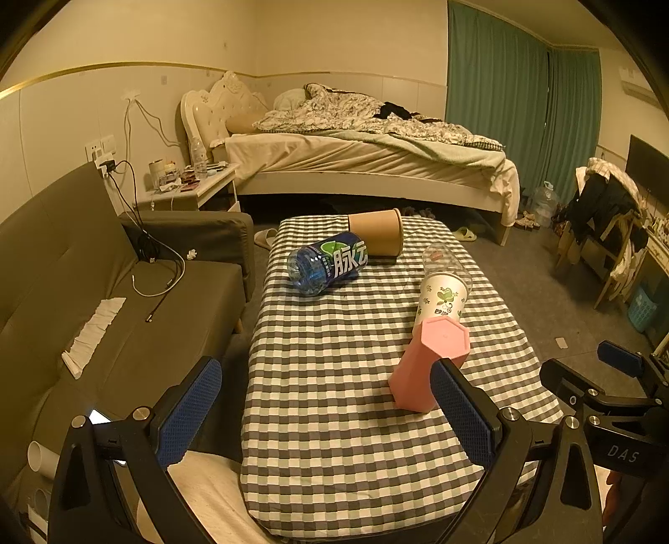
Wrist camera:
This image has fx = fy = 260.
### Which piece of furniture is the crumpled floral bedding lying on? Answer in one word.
Bed

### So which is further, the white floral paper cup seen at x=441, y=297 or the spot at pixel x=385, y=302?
spot at pixel x=385, y=302

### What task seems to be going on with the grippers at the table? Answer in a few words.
Picking up or stacking cups

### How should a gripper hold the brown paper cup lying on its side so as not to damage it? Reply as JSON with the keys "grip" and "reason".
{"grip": "gentle", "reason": "thin paper walls crush easily"}

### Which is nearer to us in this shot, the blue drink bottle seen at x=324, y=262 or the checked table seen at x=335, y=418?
checked table

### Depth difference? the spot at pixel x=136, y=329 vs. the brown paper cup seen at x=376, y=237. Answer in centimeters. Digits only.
15.2

